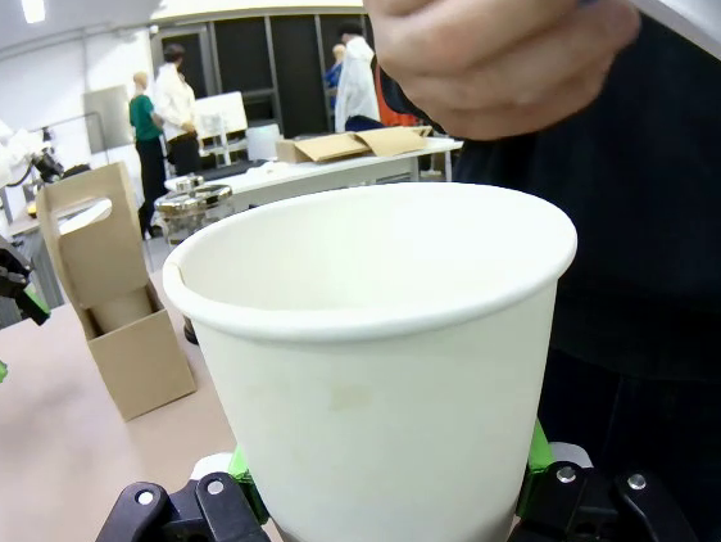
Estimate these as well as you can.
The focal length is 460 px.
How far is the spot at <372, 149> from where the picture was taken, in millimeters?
1783

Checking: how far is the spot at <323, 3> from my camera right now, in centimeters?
596.4

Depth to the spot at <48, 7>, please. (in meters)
3.143

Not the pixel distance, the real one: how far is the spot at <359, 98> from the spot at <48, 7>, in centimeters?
313.3

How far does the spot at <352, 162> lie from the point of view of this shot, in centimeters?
172.8

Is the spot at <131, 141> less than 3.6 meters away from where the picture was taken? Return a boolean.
False

